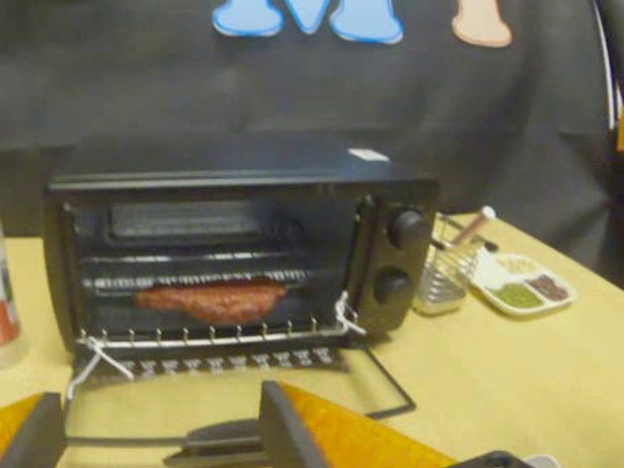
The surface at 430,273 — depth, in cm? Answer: 51
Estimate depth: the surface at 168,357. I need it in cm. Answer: 39
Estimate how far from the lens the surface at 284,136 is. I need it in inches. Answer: 28
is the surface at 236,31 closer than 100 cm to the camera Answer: Yes.
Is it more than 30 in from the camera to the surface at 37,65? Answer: No.
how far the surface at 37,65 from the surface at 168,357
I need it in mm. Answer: 521
